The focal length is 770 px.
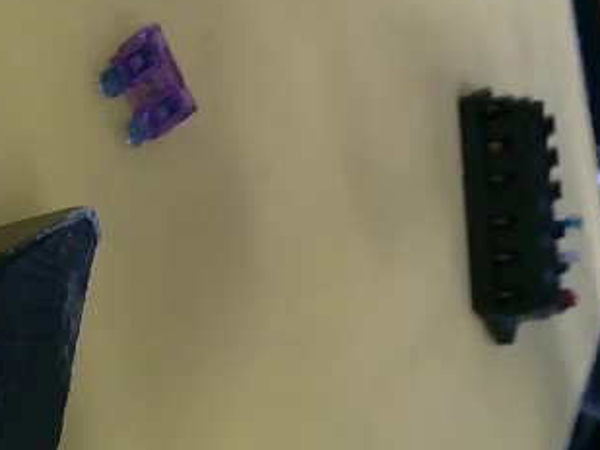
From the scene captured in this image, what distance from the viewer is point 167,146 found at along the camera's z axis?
145mm

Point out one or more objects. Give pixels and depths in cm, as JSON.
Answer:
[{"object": "purple fuse", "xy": [148, 84], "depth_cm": 13.8}]

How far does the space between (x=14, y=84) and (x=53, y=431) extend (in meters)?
0.054

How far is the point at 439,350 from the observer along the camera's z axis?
0.878ft

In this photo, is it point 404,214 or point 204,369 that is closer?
point 204,369

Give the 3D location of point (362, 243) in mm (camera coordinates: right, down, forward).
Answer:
(17, 5, 218)

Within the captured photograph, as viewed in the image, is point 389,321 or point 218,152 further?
point 389,321

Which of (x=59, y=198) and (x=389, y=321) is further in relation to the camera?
(x=389, y=321)

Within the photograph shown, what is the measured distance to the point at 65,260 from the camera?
9.1 centimetres

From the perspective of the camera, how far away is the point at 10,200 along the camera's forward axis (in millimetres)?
110

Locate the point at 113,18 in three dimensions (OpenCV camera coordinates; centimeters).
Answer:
(-3.3, -3.7, 13.4)

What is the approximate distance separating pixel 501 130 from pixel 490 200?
0.094ft

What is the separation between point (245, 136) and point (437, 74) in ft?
0.485

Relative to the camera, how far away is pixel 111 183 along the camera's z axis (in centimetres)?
13.0

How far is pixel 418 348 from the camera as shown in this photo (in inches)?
9.80

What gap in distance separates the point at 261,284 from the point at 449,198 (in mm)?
141

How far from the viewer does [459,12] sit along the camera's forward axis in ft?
1.089

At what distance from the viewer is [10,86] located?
11.2 cm
